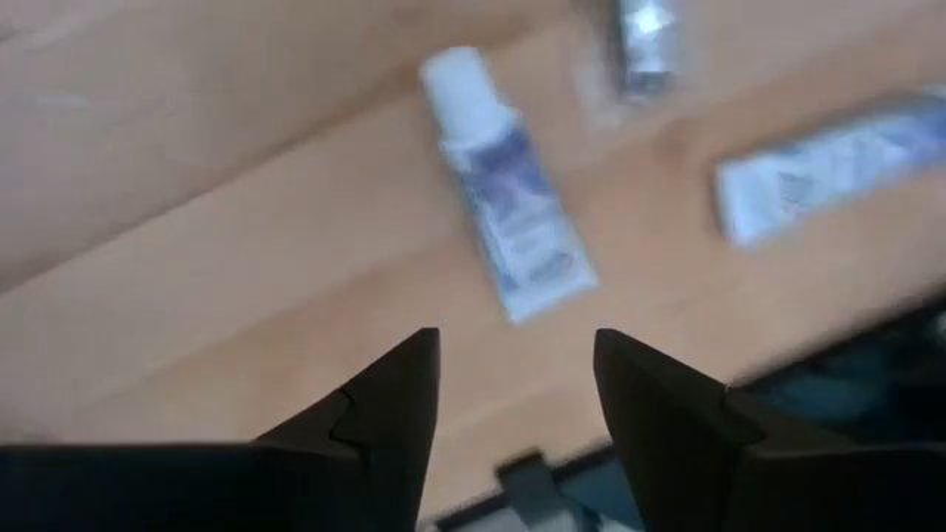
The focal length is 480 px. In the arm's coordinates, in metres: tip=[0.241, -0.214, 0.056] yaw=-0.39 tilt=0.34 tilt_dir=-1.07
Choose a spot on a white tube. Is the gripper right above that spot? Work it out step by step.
White tube: at (506, 209)
Where the gripper would land: (454, 226)
Error right in the image ~ 0.015 m
Error up in the image ~ 0.009 m
Image right, in the arm's axes = (cos(yaw), sin(yaw)) = (cos(-0.39), sin(-0.39)) = (0.925, -0.380)
Image up, in the arm's axes = (-sin(yaw), cos(yaw)) = (0.380, 0.925)
Move = error right * image right + error up * image up = 0.015 * (0.925, -0.380) + 0.009 * (0.380, 0.925) = (0.017, 0.003) m
New position = tip + move = (0.241, -0.214) + (0.017, 0.003) = (0.258, -0.211) m
Distance to move = sqrt(0.017**2 + 0.003**2) = 0.017 m
Lined up (within 0.02 m)? 0.017 < 0.02, so yes
